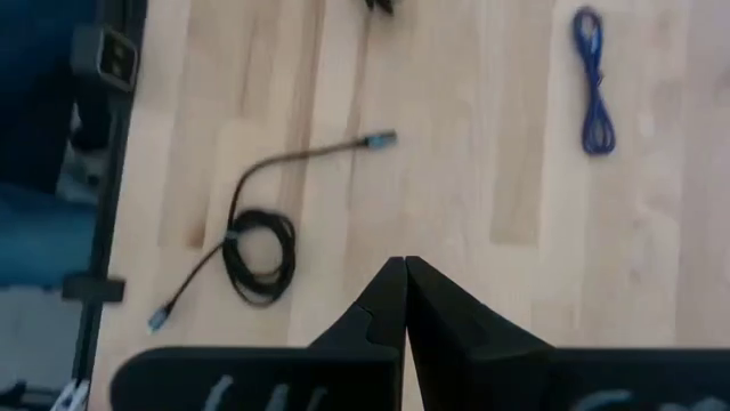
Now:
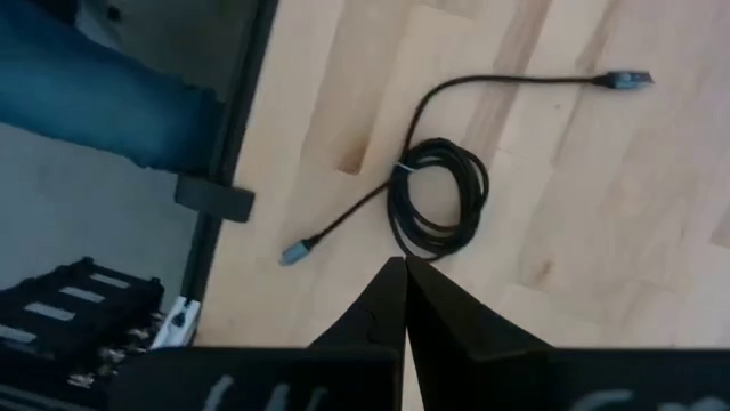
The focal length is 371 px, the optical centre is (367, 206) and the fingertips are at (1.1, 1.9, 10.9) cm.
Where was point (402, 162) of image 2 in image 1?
[230, 229]
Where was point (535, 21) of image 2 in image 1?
[307, 112]
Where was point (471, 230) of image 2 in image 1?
[289, 269]
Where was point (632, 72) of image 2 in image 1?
[383, 133]
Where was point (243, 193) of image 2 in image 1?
[115, 280]
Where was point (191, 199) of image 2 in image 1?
[76, 292]
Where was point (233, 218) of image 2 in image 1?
[111, 300]
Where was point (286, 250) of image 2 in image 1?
[151, 319]
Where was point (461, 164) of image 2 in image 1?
[274, 222]
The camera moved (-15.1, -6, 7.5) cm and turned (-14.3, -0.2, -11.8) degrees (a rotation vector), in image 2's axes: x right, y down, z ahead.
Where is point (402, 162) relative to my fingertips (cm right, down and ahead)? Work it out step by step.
In image 1: (230, 229)
Lens distortion: small
Corrected for the turn = (230, 229) rotated by (14.3, 0.2, 11.8) degrees = (236, 107)
Shift in x = 236 - 402 = -166 px
Pixels from centre = 236 - 367 = -131 px
Depth = (focal length × move right - pixels from centre × move ahead) / shift = (371 × (-15.1) - (-131) × 7.5) / (-166) = (-5602.1 - (-982.5)) / (-166) = -4619.6 / (-166) = 27.8 cm
Right of the camera = (x - centre x) × depth / focal length = (402 - 367) × 27.8 / 371 = 2.6 cm
Down from the camera = (y - centre y) × depth / focal length = (162 - 206) × 27.8 / 371 = -3.3 cm
Offset = (right, down, depth) - fingertips = (2.6, -3.3, 27.8) - (1.1, 1.9, 10.9) = (1.5, -5.2, 16.9) cm
Between the fingers? no
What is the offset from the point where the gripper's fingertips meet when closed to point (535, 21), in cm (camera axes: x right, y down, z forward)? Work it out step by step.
In image 1: (307, 112)
Lens distortion: small
Corrected for the turn = (307, 112) rotated by (14.3, 0.2, 11.8) degrees = (335, -7)
Shift in x = 335 - 535 = -200 px
Pixels from centre = 335 - 367 = -32 px
Depth = (focal length × move right - pixels from centre × move ahead) / shift = (371 × (-15.1) - (-32) × 7.5) / (-200) = (-5602.1 - (-240)) / (-200) = -5362.1 / (-200) = 26.8 cm
Right of the camera ≈ 12.3 cm
Down from the camera ≈ -13.5 cm
Offset = (right, down, depth) - fingertips = (12.3, -13.5, 26.8) - (1.1, 1.9, 10.9) = (11.2, -15.4, 15.9) cm
Between the fingers? no
